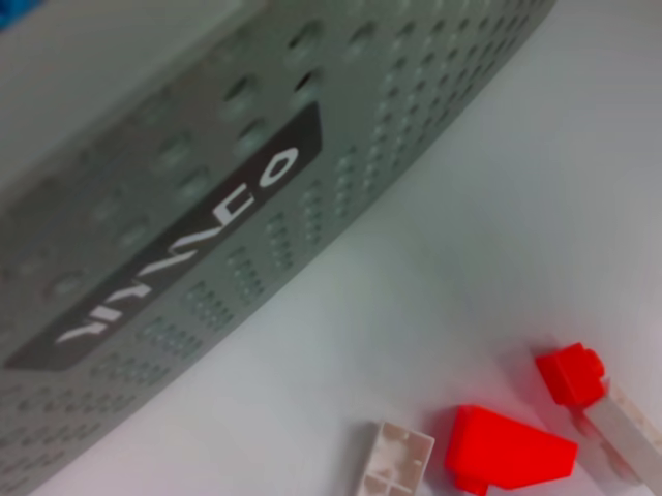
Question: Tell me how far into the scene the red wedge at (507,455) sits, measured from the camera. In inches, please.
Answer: I'd estimate 6.9in.

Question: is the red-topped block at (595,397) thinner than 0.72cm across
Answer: no

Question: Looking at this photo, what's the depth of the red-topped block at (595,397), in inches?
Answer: 7.1in.

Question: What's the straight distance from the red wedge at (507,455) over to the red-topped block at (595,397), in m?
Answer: About 0.030m, straight-line.

